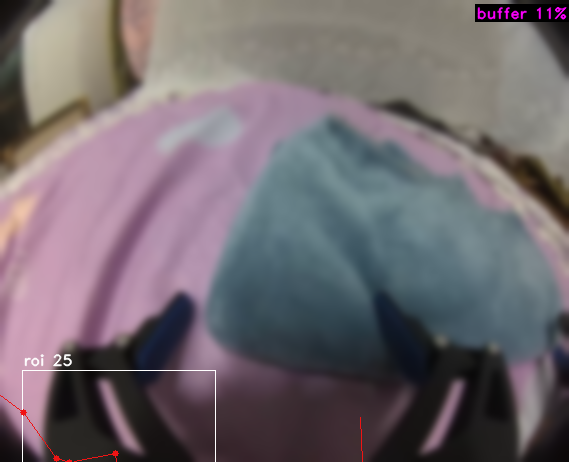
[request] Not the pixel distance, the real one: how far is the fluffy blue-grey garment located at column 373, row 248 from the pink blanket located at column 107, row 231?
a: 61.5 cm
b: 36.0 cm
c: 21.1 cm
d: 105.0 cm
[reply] c
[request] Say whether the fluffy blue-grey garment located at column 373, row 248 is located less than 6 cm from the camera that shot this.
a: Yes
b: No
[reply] b
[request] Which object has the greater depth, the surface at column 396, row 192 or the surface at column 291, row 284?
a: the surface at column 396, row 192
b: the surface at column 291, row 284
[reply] a
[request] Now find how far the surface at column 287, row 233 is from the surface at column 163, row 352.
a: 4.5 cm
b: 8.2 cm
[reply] b
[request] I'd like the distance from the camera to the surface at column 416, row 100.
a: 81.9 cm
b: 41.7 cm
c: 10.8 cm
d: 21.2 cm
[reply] b
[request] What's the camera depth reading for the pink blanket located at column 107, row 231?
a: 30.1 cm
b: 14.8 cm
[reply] b
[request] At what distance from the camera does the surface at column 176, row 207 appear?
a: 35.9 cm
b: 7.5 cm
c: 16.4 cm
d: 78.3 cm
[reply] c
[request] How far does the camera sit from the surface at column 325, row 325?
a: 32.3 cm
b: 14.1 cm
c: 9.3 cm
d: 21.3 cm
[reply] c
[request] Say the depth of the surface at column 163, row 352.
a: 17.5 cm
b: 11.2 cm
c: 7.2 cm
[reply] c
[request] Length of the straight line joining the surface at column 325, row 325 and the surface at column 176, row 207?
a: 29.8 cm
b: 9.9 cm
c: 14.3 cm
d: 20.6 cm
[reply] c
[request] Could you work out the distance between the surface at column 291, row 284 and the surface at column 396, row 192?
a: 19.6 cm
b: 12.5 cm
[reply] b
